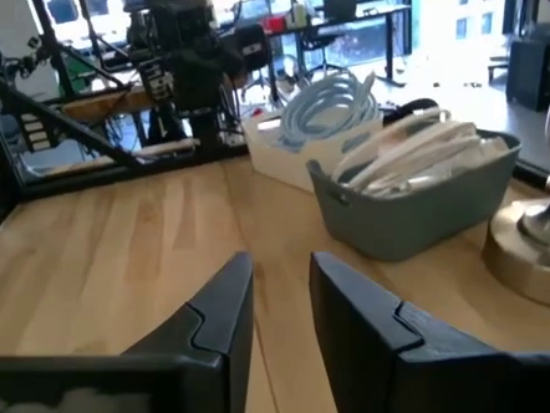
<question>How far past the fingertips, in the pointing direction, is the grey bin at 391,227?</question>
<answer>roughly 24.4cm</answer>
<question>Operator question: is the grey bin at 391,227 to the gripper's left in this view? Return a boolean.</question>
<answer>false</answer>
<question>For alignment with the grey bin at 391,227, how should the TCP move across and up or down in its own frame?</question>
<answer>11.6cm right and 9.3cm down</answer>
